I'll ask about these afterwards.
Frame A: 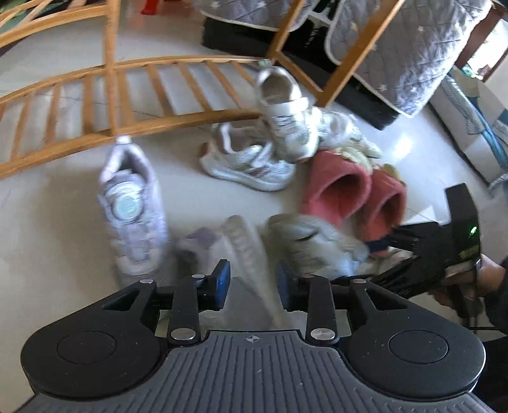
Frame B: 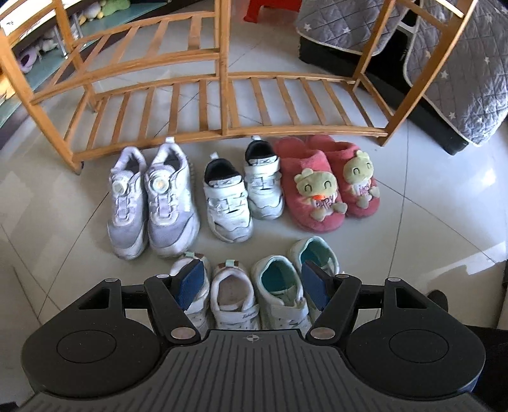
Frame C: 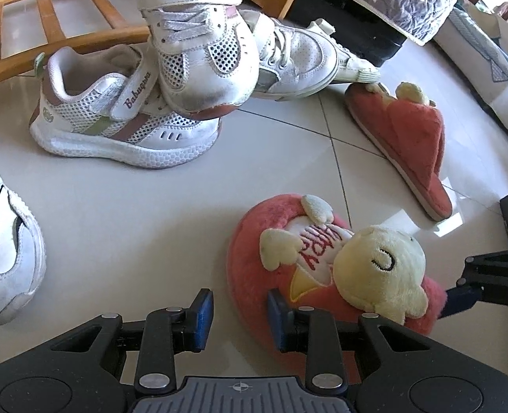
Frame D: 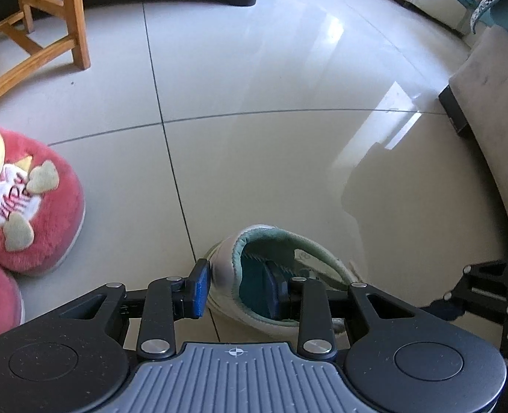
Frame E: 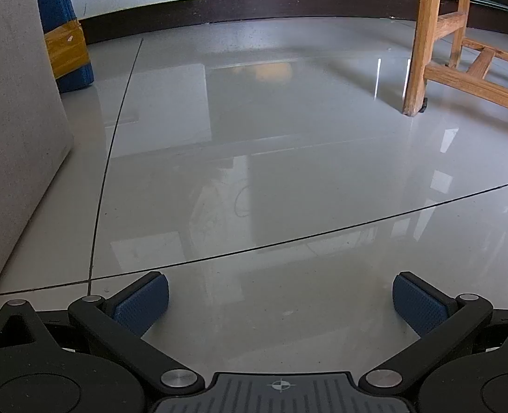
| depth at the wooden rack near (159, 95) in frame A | 351 mm |
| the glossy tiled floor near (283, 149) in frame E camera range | 286 mm |
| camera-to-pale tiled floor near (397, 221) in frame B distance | 462 mm |
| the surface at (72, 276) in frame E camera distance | 190 mm |
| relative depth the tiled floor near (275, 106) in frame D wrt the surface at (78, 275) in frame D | 133 mm |
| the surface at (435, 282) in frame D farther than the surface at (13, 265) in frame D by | 127 mm |
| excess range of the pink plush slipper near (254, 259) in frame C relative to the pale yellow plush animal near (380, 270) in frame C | 33 mm |
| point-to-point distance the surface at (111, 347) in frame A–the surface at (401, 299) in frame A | 94 mm |
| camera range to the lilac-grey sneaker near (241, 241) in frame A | 251 mm |
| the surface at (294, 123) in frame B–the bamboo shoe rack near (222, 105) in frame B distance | 178 mm |
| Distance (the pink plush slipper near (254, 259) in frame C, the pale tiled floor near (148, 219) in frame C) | 87 mm |
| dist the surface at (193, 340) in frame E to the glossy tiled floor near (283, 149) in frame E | 176 mm |
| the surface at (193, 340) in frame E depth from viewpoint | 160 mm |
